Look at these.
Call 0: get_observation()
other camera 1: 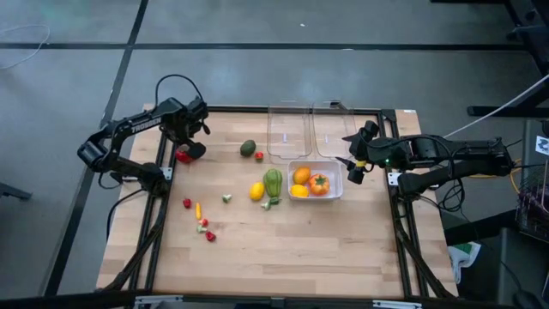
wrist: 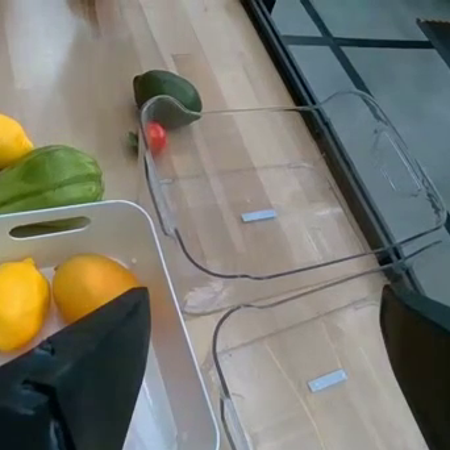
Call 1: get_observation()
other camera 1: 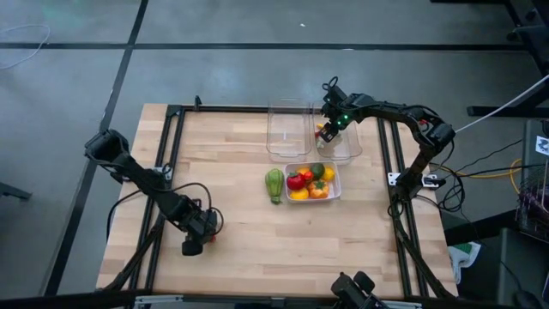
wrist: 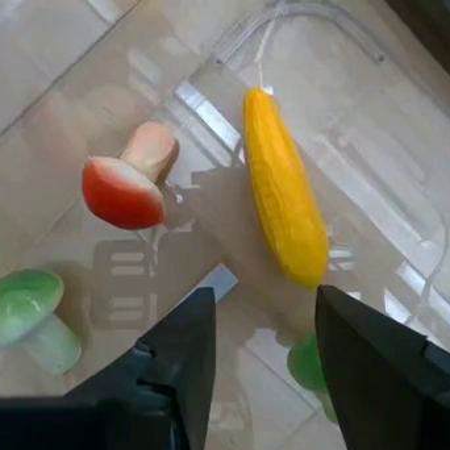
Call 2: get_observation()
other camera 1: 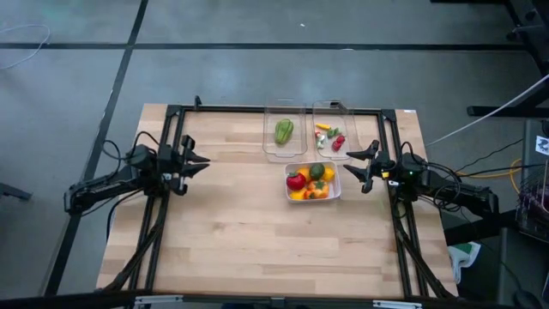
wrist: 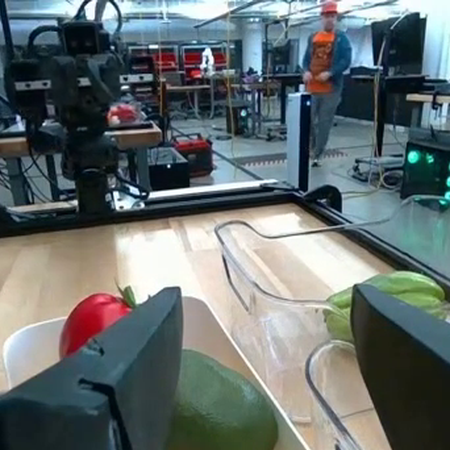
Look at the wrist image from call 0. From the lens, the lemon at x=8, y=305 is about 29.0 centimeters away.
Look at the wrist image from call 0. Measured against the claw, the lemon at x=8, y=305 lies left.
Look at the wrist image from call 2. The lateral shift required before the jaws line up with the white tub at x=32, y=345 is 14.0 centimeters left.
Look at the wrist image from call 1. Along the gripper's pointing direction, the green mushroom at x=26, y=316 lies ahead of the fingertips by 1.3 centimeters.
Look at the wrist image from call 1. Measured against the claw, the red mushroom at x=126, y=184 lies left.
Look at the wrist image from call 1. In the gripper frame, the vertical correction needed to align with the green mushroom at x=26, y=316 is 1.0 centimeters down.
